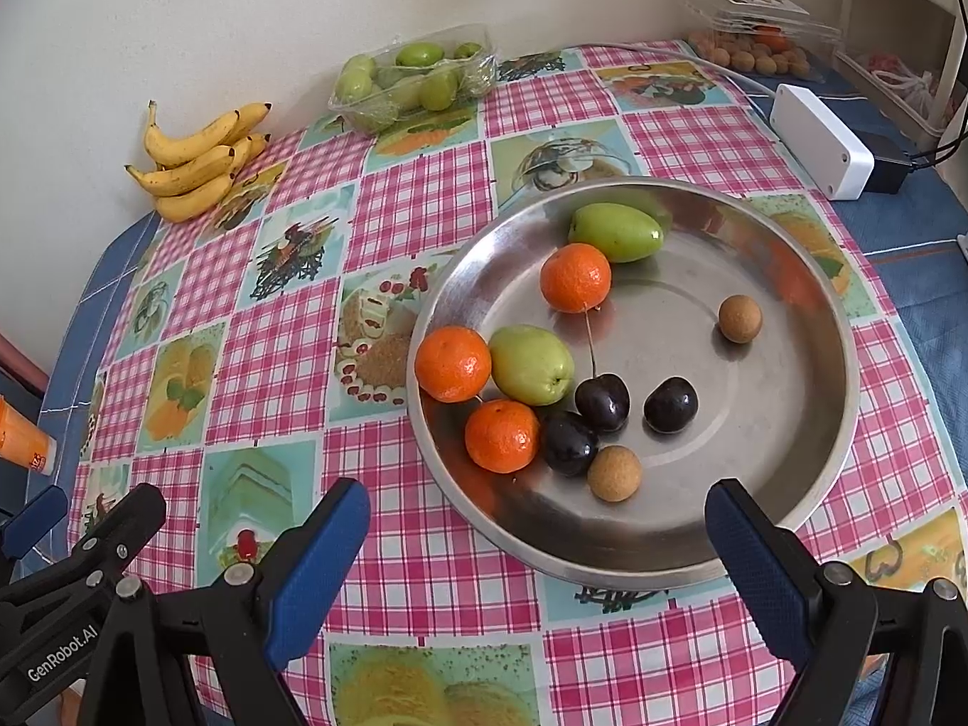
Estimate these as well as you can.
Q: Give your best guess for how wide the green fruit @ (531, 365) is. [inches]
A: 1.6 in
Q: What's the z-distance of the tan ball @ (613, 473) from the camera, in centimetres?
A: 19.2 cm
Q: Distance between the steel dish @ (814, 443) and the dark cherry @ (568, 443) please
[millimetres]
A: 122 mm
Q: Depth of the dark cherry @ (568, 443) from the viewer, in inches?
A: 7.7 in
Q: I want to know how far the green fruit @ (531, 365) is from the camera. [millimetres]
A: 207 mm
